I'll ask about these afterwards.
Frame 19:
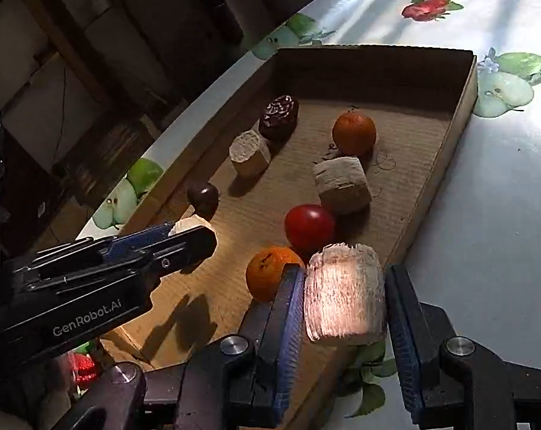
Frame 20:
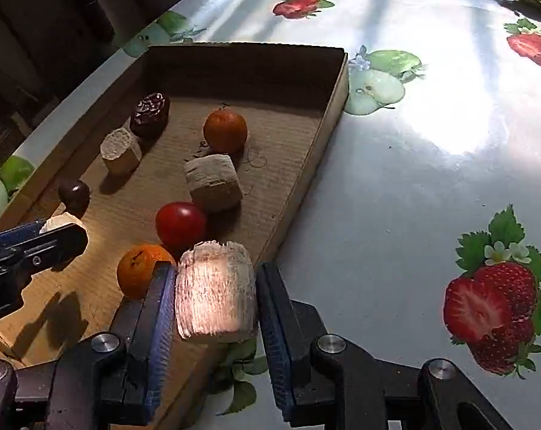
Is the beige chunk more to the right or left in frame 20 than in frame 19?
left
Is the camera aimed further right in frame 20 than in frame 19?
yes
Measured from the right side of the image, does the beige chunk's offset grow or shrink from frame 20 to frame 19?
shrink
